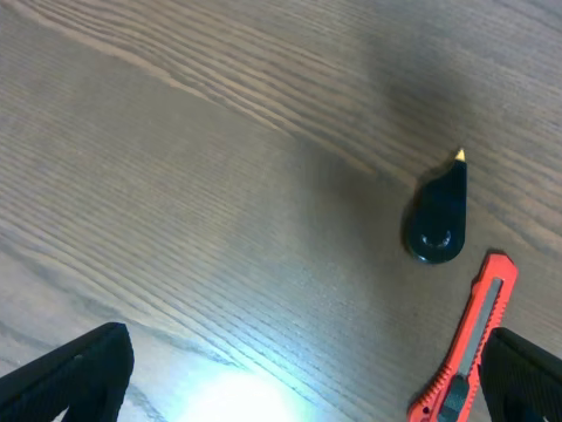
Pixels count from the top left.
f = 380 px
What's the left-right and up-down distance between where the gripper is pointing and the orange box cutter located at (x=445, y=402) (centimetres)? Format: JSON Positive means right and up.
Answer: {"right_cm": 10.3, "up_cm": -17.2}
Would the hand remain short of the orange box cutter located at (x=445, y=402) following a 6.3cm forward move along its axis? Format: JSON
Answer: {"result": true}
